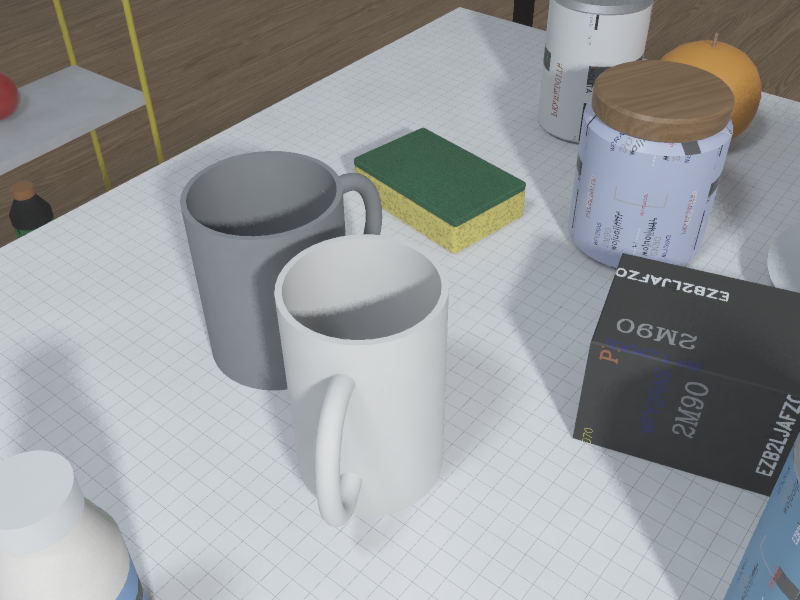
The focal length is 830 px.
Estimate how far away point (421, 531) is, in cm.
38.7
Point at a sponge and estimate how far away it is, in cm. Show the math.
Pixel: (442, 189)
Opposite edges: (367, 152), (504, 225)
Size in the image = √((504 − 367)² + (225 − 152)²) = 155 px
Real size ≈ 11.2 cm
Depth = focal length × real size / size in the image = 830 × 11.2 / 155 = 60.0 cm
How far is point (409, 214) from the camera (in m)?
0.564
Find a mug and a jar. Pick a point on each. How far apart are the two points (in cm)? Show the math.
Mug: pixel (258, 261), depth ≈ 39.9 cm
Jar: pixel (649, 161), depth ≈ 47.3 cm
Gap in the image plane ≈ 21.8 cm
Depth gap = 47.3 − 39.9 = 7.4 cm
Straight-line distance = √(gap in the image plane² + depth gap²) = √(21.8² + 7.4²) = 23.0 cm
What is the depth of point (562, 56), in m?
0.615
